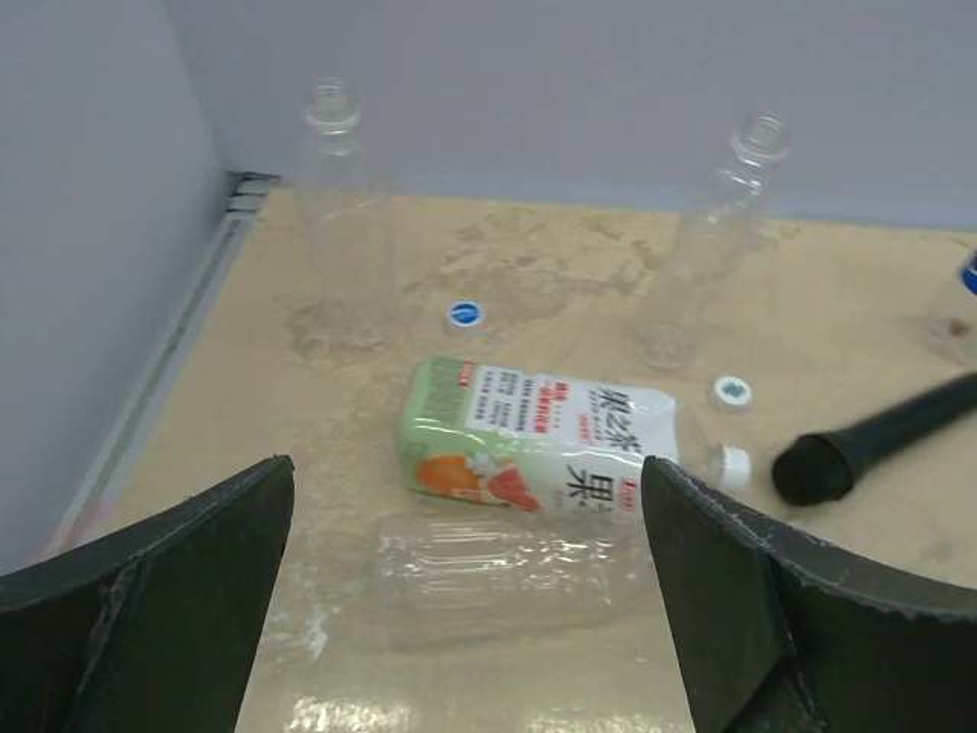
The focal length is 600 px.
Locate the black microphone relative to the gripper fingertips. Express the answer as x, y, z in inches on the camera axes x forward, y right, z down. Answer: 9.6, 8.8, 1.5
